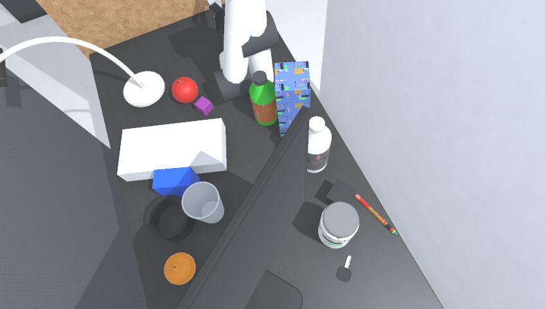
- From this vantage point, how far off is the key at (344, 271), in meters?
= 0.647
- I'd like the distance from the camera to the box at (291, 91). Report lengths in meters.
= 0.611
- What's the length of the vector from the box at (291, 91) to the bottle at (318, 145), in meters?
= 0.116
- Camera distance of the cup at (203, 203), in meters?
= 0.719
